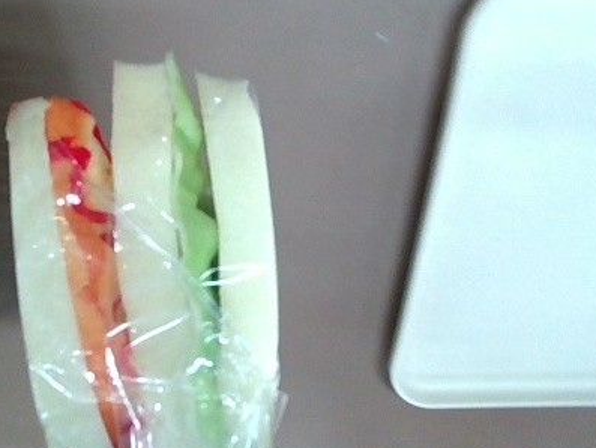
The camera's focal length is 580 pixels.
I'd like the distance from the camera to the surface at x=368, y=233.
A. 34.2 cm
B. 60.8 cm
A.
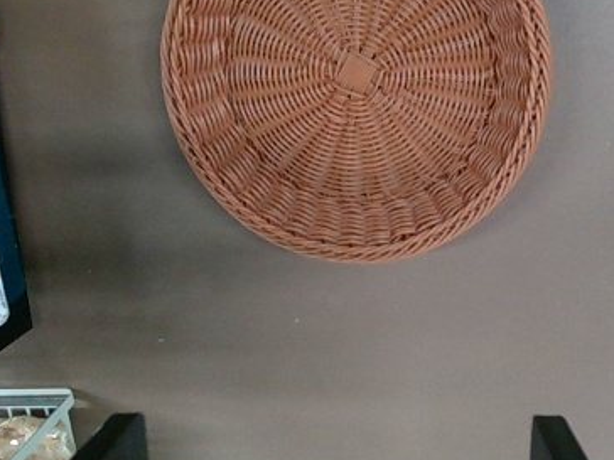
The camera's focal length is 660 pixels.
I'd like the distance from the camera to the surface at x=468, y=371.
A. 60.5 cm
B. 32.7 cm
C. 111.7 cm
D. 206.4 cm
A.
